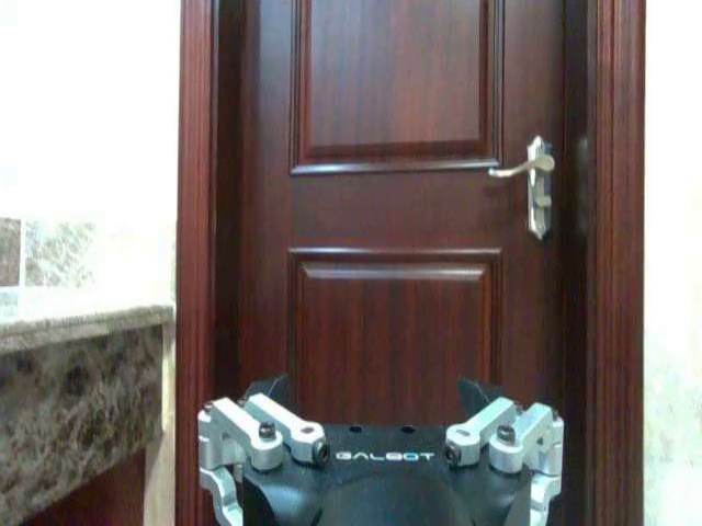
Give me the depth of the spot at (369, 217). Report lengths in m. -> 0.779 m
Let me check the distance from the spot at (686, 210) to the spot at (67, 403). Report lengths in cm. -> 100.5 cm
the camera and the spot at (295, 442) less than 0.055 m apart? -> no
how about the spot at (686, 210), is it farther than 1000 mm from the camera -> no
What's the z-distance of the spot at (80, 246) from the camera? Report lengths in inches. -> 30.0 in
